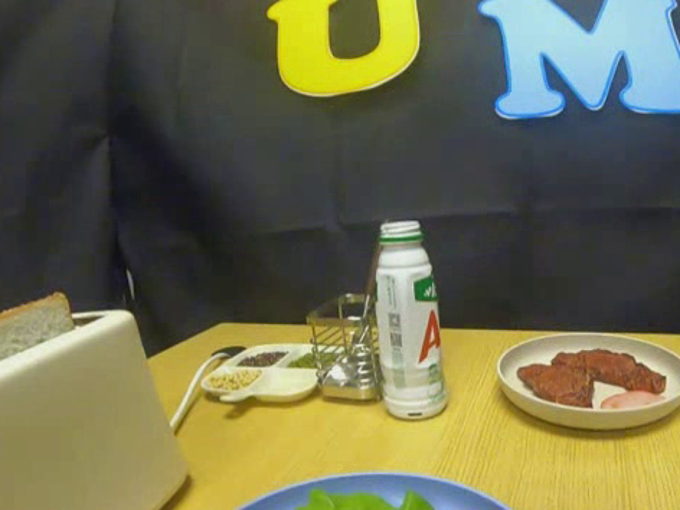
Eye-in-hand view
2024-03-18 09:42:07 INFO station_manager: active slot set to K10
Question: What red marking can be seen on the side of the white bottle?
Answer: A large letter A

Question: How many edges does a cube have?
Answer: Twelve edges

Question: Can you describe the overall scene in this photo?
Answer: A light wood-grain table is set with food and kitchen items, including a toaster holding bread, a white bottle, a wire basket, a divided dish of small ingredients and a plate of reddish-brown meat-like pieces. A blue plate with something green on it sits at the front edge. Behind the table hangs a dark cloth with large yellow and blue letters on it.

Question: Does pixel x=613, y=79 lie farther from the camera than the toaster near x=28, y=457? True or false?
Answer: True

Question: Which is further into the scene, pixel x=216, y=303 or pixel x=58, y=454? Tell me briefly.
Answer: From the camera's viewpoint, the farther of pixel x=216, y=303 and pixel x=58, y=454 is pixel x=216, y=303.

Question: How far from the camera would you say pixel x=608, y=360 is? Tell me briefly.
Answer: The range from the camera to pixel x=608, y=360 is 0.454 meters.

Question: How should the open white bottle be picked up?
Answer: Grip it gently around the body and keep it upright, since it has no cap on.

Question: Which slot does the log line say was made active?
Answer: The active slot was set to K10.

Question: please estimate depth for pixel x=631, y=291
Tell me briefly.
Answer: Looking through the camera, pixel x=631, y=291 is about 0.647 meters away.

